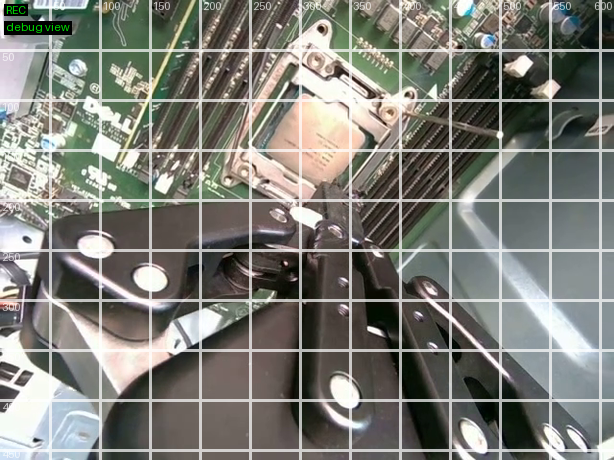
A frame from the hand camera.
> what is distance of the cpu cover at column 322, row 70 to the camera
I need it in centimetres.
~18.9 centimetres
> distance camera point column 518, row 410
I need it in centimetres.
~8.4 centimetres
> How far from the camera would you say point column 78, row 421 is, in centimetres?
~20.0 centimetres
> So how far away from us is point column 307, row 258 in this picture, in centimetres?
~11.3 centimetres
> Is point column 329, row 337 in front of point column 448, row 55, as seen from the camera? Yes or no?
Yes
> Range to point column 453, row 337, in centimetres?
~10.5 centimetres
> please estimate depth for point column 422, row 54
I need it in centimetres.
~18.3 centimetres
